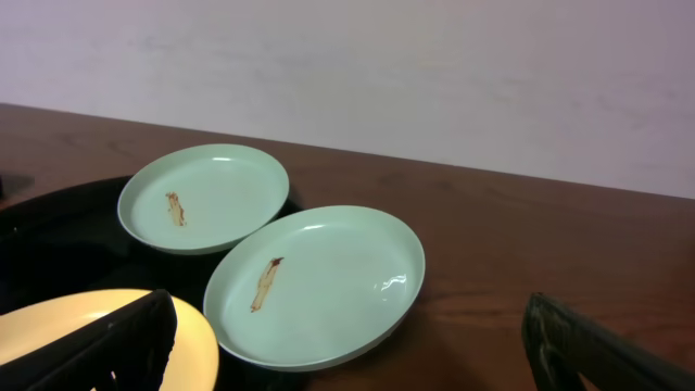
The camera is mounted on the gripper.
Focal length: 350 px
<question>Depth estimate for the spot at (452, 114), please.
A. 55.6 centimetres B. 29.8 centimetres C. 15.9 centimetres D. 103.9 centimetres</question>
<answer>A</answer>
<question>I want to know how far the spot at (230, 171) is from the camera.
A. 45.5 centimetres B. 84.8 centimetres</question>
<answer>A</answer>
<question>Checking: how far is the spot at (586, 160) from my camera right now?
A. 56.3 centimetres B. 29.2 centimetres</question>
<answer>A</answer>
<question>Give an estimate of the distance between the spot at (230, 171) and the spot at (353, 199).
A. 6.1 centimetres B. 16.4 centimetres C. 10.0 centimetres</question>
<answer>B</answer>
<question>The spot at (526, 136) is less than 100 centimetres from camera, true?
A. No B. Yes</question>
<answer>B</answer>
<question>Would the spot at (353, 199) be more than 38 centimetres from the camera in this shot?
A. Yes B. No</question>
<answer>A</answer>
